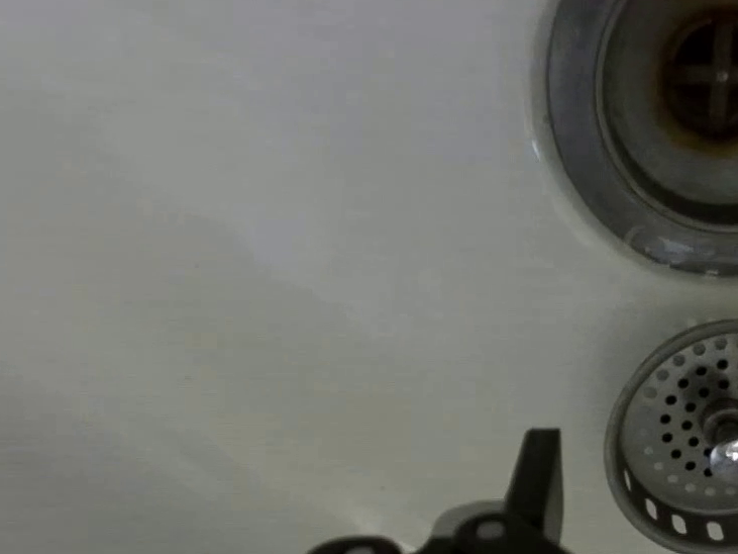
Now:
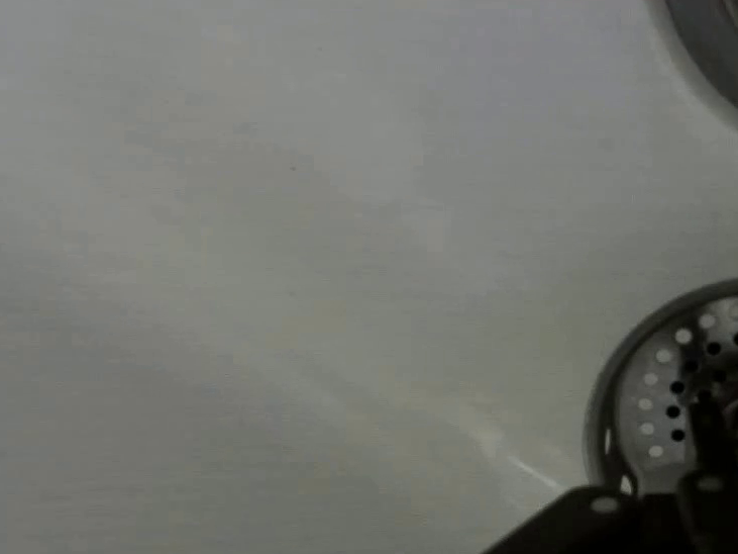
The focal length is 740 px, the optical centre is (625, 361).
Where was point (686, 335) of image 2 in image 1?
moved
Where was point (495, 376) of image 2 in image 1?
[391, 452]
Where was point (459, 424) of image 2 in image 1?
[355, 495]
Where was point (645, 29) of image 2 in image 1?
[541, 157]
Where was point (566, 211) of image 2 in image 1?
[465, 308]
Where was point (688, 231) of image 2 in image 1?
[576, 331]
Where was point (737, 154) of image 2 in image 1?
[621, 267]
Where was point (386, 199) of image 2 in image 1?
[293, 287]
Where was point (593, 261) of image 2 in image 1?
[488, 353]
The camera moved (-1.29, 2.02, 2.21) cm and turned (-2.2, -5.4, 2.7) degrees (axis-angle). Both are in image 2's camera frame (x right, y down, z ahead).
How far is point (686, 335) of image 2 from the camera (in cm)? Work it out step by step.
In image 1: it moved, so can't triangulate
Depth ~ 18.1 cm
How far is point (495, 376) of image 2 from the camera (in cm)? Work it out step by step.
In image 1: (391, 452)
Lens distortion: small
Corrected for the turn = (391, 452) rotated by (2.2, 5.4, -2.7) degrees = (470, 430)
Shift in y = 430 - 376 = 54 px
Pixels from centre = 430 - 361 = 69 px
Depth = (focal length * move down - pixels from centre * move ahead) / shift = (740 * 2.02 - 69 * 2.21) / 54 = (1494.8 - 152.49) / 54 = 1342.31 / 54 = 24.9 cm
